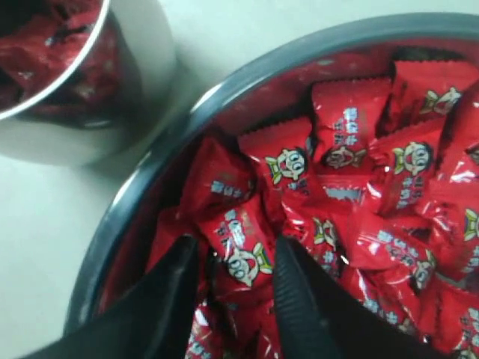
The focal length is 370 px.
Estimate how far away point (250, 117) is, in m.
0.13
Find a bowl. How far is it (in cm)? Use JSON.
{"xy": [67, 134], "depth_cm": 10.0}
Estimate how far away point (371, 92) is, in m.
0.13
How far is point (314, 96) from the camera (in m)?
0.13
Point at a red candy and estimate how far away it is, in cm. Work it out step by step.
Position in the image: (348, 106)
Opposite edges: (350, 81), (356, 173)
Size in pixels = √((356 − 350)² + (173 − 81)²) = 92 px
Physical size ≈ 3.5 cm
Depth = focal length × physical size / size in pixels = 370 × 3.5 / 92 = 14.1 cm
